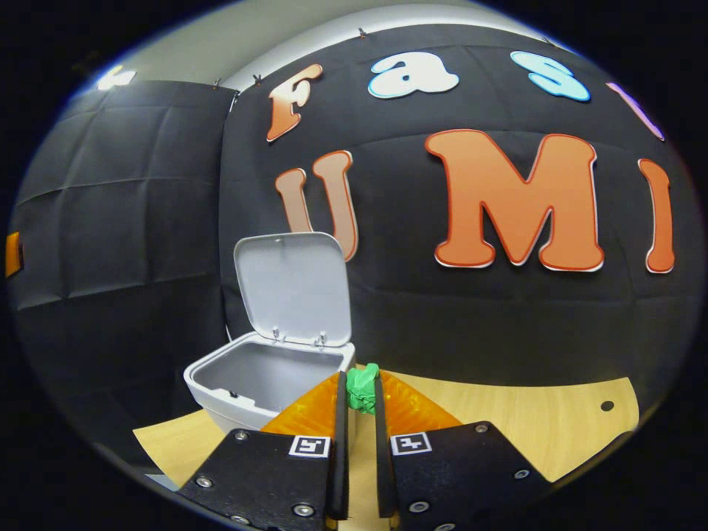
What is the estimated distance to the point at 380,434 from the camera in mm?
68

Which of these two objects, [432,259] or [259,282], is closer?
[259,282]

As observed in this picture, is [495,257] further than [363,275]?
No

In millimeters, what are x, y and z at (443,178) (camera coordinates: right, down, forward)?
(181, -200, 423)

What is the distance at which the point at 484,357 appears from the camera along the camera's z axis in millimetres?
450

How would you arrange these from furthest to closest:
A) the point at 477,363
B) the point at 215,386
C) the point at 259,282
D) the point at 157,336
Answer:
the point at 157,336, the point at 477,363, the point at 259,282, the point at 215,386

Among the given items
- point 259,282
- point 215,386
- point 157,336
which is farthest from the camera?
point 157,336

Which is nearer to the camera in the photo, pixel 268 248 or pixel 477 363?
pixel 268 248

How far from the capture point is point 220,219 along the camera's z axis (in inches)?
27.16

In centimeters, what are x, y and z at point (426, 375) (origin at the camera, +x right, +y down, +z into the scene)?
(19.7, 33.3, 54.6)

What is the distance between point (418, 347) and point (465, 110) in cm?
63.7

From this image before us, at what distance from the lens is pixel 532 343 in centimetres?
38.3

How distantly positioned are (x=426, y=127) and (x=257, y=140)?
0.543m

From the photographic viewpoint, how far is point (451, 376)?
50.9 cm

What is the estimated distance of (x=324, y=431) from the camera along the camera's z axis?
2.77 inches

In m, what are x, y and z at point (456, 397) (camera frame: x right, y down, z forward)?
(0.254, 0.362, 0.451)

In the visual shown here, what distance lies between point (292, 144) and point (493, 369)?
34.38 inches

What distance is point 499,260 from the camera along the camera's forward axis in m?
0.395

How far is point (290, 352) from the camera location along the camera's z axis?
1.173 feet

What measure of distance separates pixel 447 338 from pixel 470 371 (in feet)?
0.423

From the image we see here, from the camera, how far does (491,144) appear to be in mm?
348

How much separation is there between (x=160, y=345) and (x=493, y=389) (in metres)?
1.111

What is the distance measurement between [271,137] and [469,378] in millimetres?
977
